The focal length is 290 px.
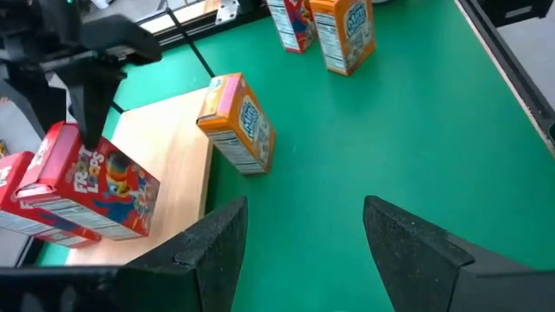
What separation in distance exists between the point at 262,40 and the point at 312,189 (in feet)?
1.150

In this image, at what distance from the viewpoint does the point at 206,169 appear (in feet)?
1.261

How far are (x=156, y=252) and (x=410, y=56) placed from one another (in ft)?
1.501

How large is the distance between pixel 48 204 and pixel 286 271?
0.237m

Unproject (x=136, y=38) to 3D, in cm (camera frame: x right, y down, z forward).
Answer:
(-12.2, -10.2, 24.7)

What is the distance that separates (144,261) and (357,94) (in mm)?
402

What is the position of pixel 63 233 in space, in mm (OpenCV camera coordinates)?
(-255, 92, 338)

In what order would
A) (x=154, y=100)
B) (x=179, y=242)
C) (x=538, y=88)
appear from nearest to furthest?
(x=179, y=242) → (x=538, y=88) → (x=154, y=100)

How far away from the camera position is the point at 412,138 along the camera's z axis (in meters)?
0.353

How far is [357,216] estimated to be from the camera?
325 mm

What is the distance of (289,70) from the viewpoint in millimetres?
495

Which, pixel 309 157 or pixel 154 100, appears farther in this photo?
pixel 154 100

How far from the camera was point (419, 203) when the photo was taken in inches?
12.21

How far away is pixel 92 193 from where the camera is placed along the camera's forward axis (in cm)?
26.5

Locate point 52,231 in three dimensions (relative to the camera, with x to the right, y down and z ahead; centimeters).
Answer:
(-26.1, 8.8, 33.1)

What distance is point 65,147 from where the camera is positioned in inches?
9.81

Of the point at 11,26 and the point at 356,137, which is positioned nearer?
the point at 11,26

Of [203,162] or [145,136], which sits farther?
[145,136]

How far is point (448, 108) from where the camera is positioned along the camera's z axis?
35.8cm

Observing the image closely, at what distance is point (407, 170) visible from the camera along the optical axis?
334mm

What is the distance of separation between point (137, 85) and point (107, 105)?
0.409m

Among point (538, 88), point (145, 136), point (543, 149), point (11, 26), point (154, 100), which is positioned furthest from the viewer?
point (154, 100)

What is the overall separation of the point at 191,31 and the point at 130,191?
486mm
